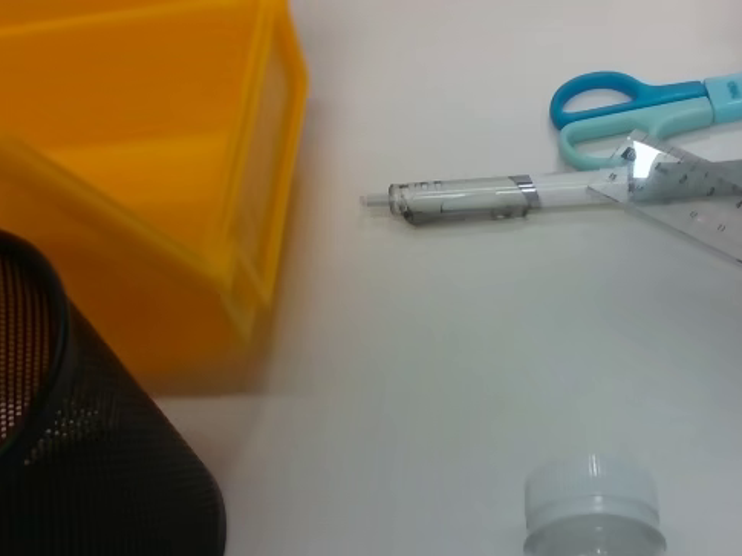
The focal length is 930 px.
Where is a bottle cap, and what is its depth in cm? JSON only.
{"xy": [594, 483], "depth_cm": 26.8}
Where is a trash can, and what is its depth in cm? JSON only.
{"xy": [77, 516], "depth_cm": 21.6}
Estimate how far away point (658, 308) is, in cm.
29.7
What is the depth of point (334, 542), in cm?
27.5
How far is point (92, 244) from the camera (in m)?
0.245
